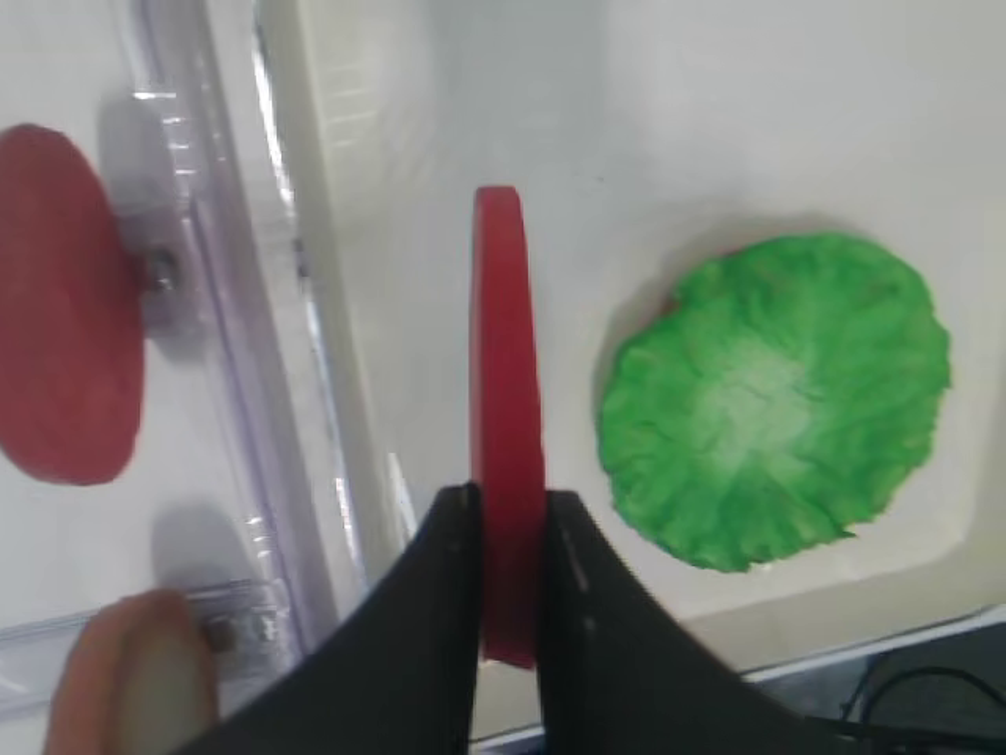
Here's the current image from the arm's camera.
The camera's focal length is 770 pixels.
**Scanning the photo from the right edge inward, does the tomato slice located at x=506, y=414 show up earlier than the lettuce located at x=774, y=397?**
no

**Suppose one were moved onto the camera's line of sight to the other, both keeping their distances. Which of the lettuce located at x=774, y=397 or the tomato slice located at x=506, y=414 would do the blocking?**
the tomato slice

